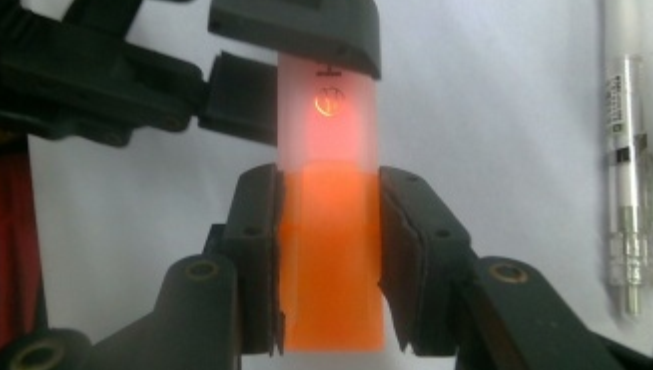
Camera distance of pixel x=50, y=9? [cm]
22.2 cm
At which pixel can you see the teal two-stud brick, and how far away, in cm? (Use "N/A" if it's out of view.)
N/A
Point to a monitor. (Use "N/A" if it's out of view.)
N/A
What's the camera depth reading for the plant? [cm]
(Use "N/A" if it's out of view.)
N/A
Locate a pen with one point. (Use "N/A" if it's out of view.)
x=628, y=137
